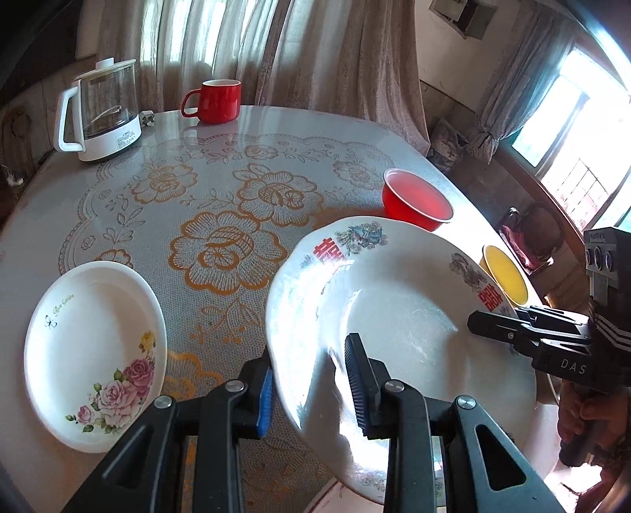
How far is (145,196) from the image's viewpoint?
9.06 inches

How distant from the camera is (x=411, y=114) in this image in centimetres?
146.8

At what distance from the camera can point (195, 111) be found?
0.381 metres

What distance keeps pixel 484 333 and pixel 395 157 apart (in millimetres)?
460

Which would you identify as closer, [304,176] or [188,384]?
[188,384]

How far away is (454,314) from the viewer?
0.561 feet

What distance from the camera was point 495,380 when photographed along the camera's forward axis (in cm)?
13.4

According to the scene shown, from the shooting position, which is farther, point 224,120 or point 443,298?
point 224,120

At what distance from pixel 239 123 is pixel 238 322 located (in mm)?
406

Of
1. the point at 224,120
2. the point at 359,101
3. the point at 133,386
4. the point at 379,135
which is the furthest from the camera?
the point at 359,101

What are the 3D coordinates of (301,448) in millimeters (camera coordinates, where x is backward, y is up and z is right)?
(-136, -121, -8)

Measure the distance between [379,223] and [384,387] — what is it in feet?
0.390

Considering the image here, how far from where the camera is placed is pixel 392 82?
1.222m

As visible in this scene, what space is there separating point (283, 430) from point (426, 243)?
0.174 m

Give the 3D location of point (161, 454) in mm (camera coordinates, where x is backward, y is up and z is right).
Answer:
(-41, -47, -40)

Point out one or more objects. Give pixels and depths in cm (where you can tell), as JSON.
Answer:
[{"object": "rose plate", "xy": [92, 339]}, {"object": "decorated plate", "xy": [398, 312], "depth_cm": 16.1}, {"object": "table", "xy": [221, 178], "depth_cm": 28.0}]

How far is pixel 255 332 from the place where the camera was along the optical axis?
0.591 ft

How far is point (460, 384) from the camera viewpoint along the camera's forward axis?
144 millimetres
